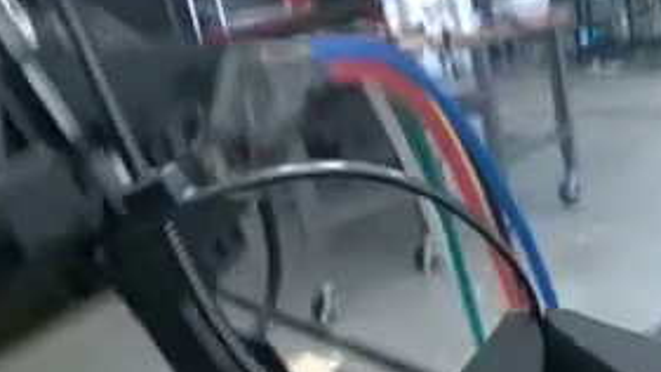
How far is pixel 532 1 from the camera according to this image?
3.528m

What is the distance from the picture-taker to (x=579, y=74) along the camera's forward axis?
16.570 feet

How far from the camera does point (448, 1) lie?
3.387m

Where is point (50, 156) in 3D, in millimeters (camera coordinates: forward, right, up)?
(208, -69, 7)

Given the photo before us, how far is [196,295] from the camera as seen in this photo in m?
0.212

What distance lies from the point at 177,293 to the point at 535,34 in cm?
356.1

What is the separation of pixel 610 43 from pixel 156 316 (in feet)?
17.048

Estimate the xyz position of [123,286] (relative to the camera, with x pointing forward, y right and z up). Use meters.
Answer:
(0.208, -0.052, -0.026)

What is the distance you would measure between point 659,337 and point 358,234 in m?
1.995

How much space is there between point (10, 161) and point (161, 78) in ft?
0.137

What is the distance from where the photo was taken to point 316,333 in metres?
3.025

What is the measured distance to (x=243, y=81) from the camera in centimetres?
20.8

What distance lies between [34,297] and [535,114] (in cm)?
415.6

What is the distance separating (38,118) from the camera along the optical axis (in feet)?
0.692

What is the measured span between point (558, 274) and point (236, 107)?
295.9cm

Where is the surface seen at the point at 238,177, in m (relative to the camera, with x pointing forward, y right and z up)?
(0.204, -0.023, 0.002)

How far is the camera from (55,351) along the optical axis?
11.341 feet

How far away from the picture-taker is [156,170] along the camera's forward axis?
0.205 m
